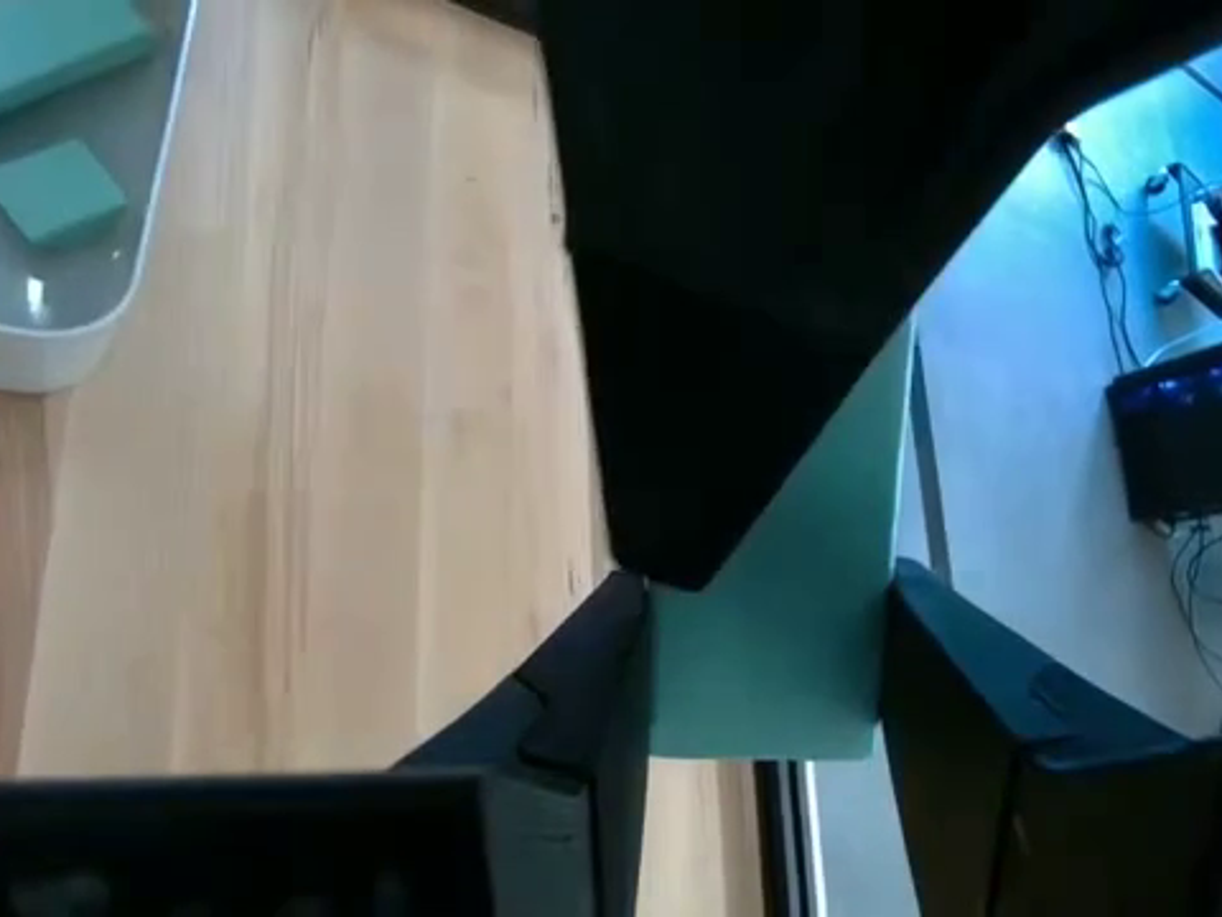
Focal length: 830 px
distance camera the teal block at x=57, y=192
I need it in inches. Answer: Approximately 12.0 inches.
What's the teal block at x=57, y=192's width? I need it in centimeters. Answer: Approximately 3.7 centimeters.
